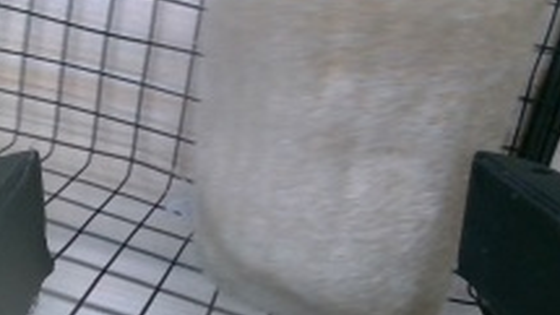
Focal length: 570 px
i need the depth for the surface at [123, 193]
0.176 m

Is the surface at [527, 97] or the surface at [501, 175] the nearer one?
the surface at [501, 175]

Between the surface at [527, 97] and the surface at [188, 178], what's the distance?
0.096 m

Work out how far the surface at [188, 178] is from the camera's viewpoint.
0.172 m

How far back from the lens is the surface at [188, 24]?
0.162 m

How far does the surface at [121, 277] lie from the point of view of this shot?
0.183 m

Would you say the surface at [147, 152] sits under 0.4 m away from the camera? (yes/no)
yes

